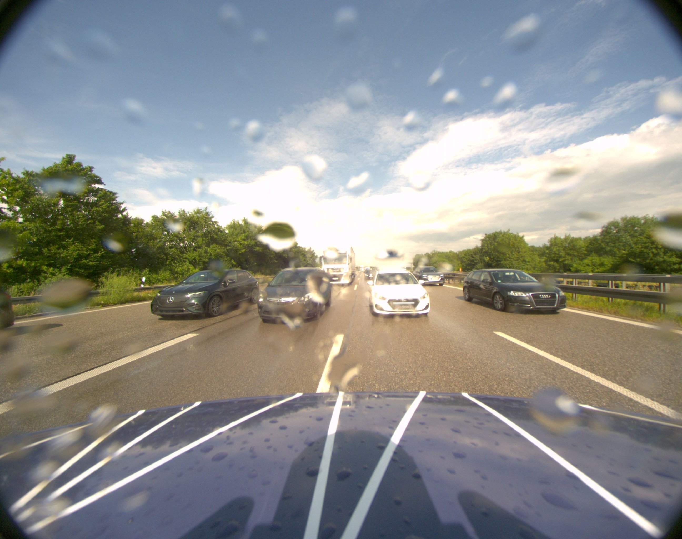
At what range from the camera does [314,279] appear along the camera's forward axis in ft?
29.4

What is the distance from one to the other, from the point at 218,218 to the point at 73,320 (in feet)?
79.4

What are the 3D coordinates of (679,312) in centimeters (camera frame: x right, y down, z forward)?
(897, 107, 637)

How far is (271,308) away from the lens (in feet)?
21.6

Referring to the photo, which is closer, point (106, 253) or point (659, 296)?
point (659, 296)

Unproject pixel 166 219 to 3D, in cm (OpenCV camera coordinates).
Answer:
(-1880, -558, 2561)

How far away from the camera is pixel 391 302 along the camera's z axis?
7.16 metres

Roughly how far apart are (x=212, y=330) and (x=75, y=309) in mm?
9609

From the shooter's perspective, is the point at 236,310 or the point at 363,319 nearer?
the point at 363,319

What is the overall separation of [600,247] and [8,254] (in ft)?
204

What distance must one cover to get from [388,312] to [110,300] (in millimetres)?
14226

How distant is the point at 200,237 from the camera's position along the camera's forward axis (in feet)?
106

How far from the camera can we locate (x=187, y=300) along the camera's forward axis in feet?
24.6

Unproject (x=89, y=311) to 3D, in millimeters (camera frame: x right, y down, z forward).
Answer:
(-12014, 1877, 11362)

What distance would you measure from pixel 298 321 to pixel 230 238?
28.4 meters

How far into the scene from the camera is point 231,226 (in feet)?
120

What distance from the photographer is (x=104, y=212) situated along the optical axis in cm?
1538

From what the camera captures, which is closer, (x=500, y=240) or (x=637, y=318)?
(x=637, y=318)

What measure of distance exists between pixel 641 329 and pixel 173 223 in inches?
1349

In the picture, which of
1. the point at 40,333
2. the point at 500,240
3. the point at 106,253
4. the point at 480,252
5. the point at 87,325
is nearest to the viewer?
the point at 40,333

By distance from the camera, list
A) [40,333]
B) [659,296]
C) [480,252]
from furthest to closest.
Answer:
[480,252] → [40,333] → [659,296]

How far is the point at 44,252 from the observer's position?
12.9m

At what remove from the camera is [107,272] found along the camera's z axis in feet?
53.5
